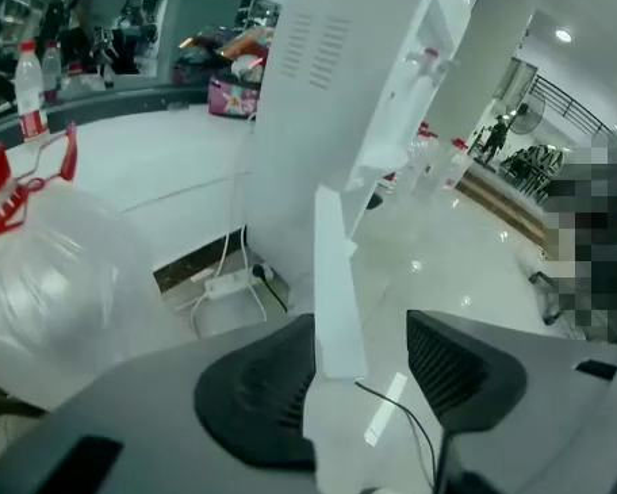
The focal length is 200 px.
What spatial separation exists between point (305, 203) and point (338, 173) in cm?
11.2

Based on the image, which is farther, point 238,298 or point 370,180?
point 238,298

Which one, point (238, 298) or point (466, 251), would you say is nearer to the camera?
point (238, 298)

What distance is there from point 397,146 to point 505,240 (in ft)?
5.277

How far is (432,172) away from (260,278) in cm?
129.2

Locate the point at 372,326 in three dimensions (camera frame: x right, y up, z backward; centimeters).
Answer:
(19.0, -25.4, -60.4)

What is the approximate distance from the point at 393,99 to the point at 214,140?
1.297 feet

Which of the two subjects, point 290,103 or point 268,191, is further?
point 268,191

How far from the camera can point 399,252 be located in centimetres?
86.9

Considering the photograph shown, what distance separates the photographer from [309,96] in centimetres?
29.1

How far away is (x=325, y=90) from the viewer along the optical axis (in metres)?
0.268

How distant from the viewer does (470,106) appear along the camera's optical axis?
0.931 meters

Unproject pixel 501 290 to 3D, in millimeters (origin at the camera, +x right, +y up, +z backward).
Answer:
(1032, -284, -818)

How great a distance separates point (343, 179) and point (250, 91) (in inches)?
14.50

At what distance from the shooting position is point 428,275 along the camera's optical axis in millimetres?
802

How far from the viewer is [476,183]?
5.694 ft

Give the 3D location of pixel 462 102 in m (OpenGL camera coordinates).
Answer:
(1.050, 1.019, -0.954)

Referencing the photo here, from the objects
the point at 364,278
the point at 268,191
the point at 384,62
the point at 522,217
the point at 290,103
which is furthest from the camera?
the point at 522,217

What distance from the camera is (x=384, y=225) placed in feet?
3.232

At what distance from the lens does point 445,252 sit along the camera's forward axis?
3.080 feet

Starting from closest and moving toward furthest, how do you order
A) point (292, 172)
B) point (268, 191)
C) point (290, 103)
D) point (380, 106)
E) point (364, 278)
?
1. point (380, 106)
2. point (290, 103)
3. point (292, 172)
4. point (268, 191)
5. point (364, 278)

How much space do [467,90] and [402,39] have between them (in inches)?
57.42

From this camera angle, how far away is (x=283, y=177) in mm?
428
